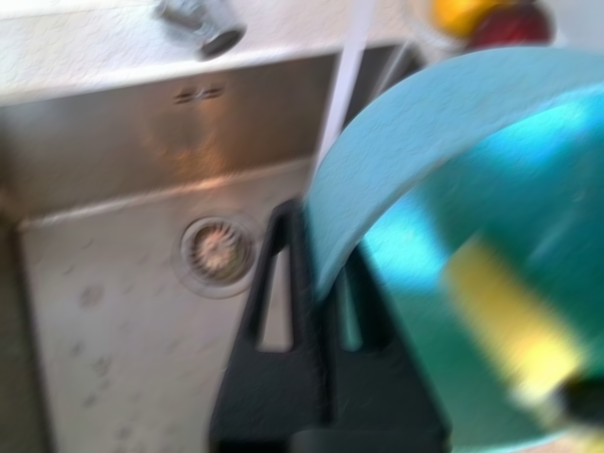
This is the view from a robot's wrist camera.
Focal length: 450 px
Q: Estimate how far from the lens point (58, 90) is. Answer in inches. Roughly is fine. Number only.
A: 15
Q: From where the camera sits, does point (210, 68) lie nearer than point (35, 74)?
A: No
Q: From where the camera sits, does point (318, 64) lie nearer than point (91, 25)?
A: No
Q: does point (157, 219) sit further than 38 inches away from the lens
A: No
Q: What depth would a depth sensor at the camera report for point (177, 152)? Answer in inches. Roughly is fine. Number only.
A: 21
